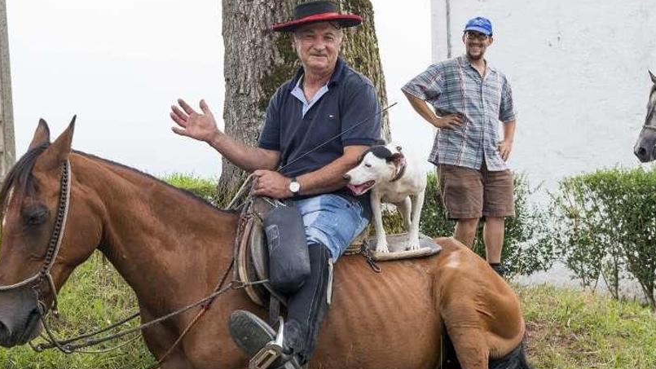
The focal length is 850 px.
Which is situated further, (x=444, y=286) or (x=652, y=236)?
(x=652, y=236)

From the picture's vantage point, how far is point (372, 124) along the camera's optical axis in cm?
455

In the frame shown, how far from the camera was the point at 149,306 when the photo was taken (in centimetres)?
420

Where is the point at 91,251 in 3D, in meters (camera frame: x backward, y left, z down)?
(-3.90, 1.08, 0.31)

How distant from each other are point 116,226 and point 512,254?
6.74 metres

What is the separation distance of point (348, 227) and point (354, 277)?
0.32m

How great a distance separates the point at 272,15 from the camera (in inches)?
252

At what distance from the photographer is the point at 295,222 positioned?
421 centimetres

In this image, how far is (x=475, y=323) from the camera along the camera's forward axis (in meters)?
4.67

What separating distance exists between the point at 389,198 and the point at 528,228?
18.4ft

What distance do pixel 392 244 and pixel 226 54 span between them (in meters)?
2.49

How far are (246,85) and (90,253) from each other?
2823mm

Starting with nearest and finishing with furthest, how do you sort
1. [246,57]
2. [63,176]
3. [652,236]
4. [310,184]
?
[63,176] → [310,184] → [246,57] → [652,236]

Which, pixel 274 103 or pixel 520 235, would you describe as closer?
pixel 274 103

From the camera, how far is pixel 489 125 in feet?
23.8

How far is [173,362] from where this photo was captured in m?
4.23

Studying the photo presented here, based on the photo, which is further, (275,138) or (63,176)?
(275,138)

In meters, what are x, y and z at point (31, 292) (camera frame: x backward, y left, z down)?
(-3.63, 1.27, 0.46)

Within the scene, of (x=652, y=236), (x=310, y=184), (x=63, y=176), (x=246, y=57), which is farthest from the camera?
(x=652, y=236)

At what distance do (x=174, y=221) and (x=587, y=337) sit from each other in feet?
12.7

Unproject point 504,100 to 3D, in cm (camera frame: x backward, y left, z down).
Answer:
(-766, -159, -76)

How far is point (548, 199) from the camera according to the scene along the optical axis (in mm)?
13526

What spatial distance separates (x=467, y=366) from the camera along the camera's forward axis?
15.2ft
